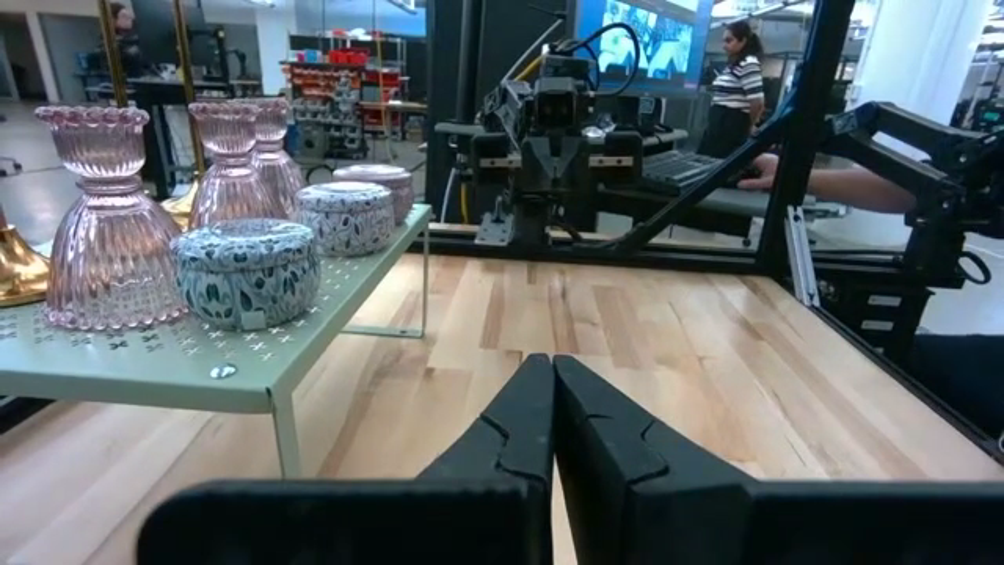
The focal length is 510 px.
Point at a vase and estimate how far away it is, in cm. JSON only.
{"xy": [113, 292], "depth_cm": 22.2}
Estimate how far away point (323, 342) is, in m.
0.235
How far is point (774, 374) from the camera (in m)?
0.454
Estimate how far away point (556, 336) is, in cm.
49.8
